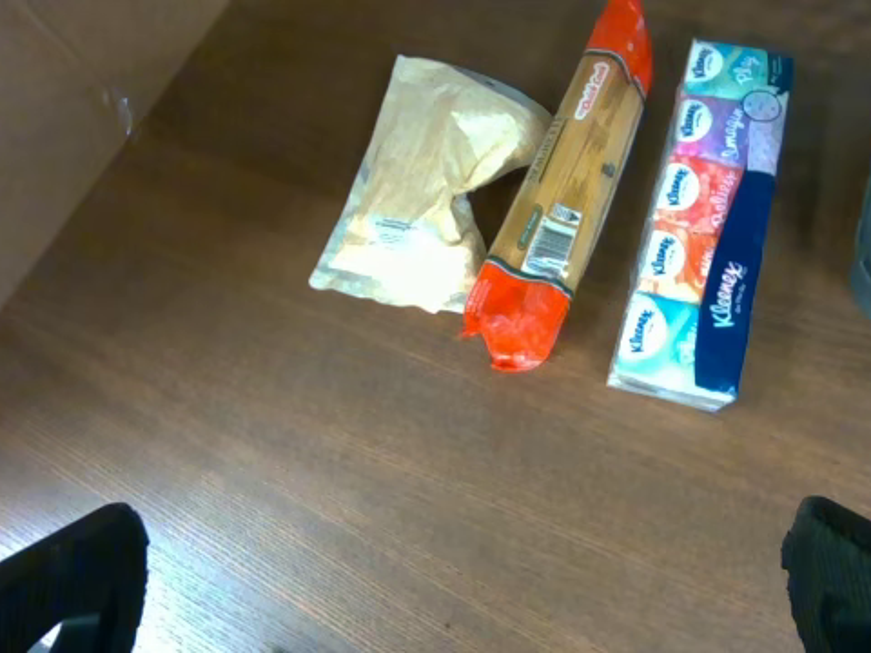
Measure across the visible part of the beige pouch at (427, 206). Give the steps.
Actual size ~ 19.4 cm
Edges: (389, 303), (479, 75)
Apparent size = sqrt((479 - 389)**2 + (303 - 75)**2) = 245 px
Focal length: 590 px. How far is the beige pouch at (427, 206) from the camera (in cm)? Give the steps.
Depth = focal length * actual size / apparent size = 590 * 19.4 / 245 = 46.7 cm
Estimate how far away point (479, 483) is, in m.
0.396
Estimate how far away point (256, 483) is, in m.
0.416
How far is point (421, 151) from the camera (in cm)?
45.6
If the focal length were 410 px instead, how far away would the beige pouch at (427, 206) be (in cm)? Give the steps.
Depth = focal length * actual size / apparent size = 410 * 19.4 / 245 = 32.5 cm
